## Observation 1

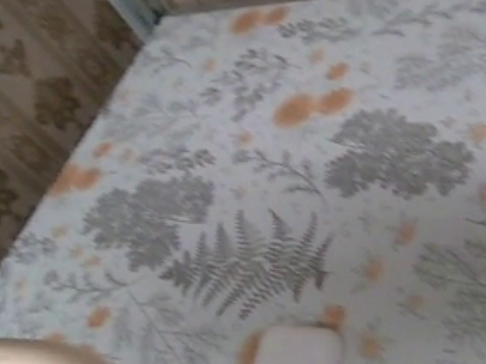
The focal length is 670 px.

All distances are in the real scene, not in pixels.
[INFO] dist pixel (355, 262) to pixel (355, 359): 0.07 m
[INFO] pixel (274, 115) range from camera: 0.63 m
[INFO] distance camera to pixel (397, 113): 0.55 m
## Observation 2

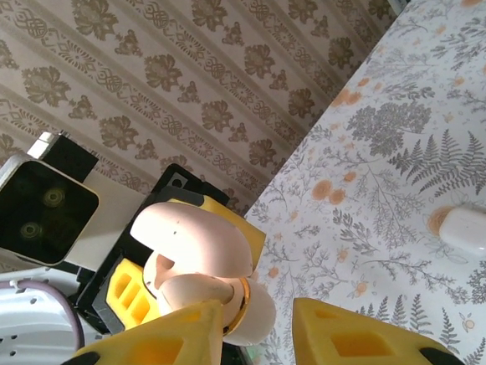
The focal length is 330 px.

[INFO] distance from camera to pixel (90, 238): 0.18 m
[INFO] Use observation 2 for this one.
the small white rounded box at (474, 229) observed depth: 0.33 m
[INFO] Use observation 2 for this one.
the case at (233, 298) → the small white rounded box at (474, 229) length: 0.34 m
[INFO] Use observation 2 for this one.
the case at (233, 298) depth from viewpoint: 0.10 m
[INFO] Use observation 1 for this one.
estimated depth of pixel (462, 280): 0.43 m
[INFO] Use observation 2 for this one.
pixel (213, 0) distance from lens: 0.61 m
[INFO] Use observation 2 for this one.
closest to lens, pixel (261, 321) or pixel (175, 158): Pixel (261, 321)
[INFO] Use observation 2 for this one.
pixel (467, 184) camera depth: 0.38 m
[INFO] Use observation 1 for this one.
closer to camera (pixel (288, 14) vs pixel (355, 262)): Pixel (355, 262)
